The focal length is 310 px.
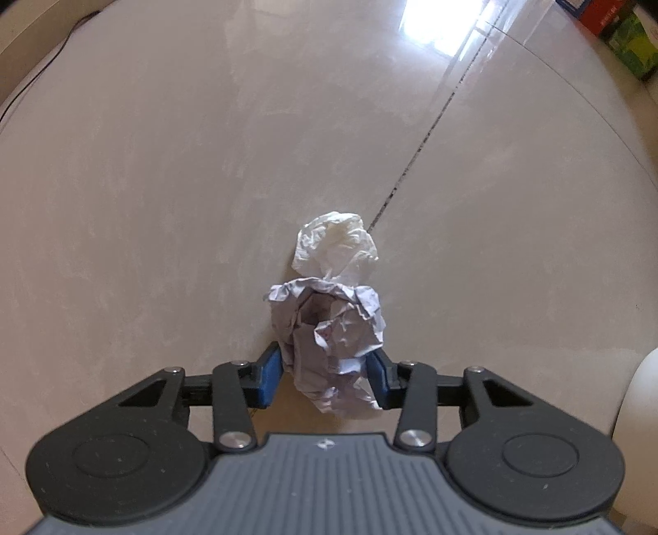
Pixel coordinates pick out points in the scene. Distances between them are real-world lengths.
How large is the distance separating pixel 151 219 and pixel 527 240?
11.30 inches

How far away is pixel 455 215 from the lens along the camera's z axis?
208 millimetres

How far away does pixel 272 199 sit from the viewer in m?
0.195

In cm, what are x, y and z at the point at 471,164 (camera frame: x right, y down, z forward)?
(11.9, -9.6, 22.4)

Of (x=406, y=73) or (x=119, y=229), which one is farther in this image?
(x=406, y=73)

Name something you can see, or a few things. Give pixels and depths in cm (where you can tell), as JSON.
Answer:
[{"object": "crumpled white tissue", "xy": [335, 243], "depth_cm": 17.0}, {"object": "crumpled grey-white paper ball", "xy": [329, 324]}, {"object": "dark cable", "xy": [41, 69]}]

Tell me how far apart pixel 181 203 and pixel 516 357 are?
0.259m

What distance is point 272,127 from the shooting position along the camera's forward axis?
213 millimetres

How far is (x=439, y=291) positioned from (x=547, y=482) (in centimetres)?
15.9

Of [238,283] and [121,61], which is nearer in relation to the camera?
[238,283]

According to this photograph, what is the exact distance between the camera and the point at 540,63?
1.035 feet

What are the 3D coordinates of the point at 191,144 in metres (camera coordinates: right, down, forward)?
(-0.105, -0.103, 0.202)

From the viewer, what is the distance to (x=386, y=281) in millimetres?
190

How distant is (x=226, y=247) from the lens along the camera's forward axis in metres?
0.183

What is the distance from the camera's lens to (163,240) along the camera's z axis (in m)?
0.180

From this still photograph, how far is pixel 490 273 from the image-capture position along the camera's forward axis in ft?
0.654

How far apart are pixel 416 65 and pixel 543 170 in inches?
6.74

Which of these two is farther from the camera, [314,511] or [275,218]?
[275,218]
